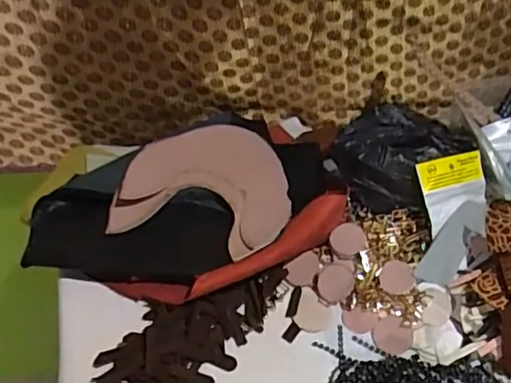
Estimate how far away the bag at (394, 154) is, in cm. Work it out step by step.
Edge pixels: (428, 117), (354, 200)
Actual size ≈ 11.8 cm
Apparent size = √((428 − 354)² + (200 − 117)²) = 111 px
Focal length ≈ 560 px
Depth = focal length × actual size / apparent size = 560 × 11.8 / 111 = 59.5 cm
